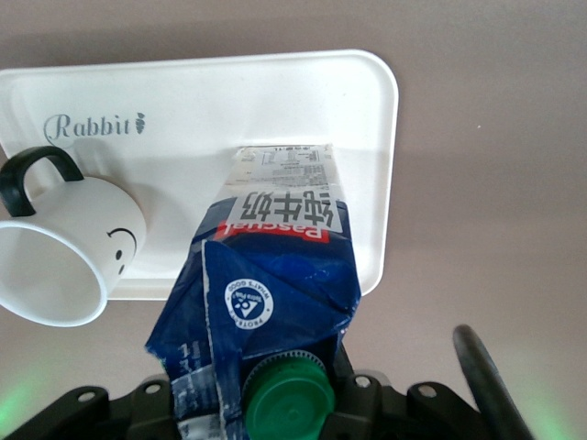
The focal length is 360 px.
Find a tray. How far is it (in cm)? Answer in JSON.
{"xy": [158, 128], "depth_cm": 27.3}
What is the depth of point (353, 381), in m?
0.115
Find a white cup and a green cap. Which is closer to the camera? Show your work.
White cup: at (86, 225), depth ≈ 24.8 cm
Green cap: at (288, 399), depth ≈ 11.0 cm
Comparison: 11.0 < 24.8
Closer to the camera: green cap
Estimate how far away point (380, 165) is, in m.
0.278
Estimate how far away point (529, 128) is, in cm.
26.2
